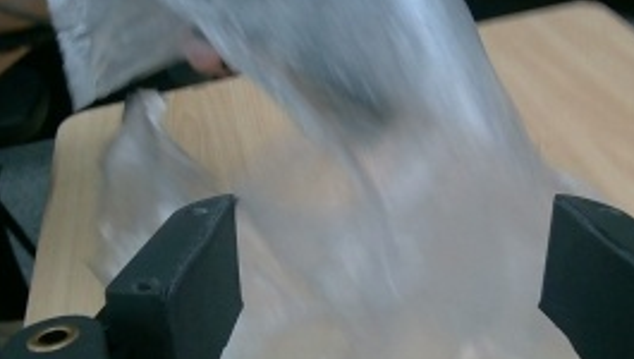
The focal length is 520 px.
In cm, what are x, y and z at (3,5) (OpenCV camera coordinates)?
(-15.4, -8.5, 26.8)

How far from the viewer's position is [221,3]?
0.17 metres

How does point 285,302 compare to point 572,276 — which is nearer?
point 572,276

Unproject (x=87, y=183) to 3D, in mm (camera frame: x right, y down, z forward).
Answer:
(-198, 4, 463)

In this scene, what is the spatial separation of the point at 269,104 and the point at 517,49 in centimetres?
26.4

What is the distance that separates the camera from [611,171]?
0.40 metres

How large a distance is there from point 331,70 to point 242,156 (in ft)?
1.00

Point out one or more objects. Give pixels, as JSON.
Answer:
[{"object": "bag", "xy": [407, 187]}]

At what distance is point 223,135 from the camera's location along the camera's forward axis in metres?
0.49

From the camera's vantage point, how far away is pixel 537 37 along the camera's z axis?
1.790 ft

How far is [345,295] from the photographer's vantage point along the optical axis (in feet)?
1.11

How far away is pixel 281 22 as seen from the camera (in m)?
0.17

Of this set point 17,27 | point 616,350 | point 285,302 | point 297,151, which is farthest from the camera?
point 297,151

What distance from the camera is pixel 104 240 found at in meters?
0.41

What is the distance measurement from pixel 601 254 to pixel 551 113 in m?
0.41

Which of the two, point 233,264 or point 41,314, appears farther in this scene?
point 41,314

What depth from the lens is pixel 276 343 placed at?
32.7 cm

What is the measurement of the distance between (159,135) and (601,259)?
1.479 feet
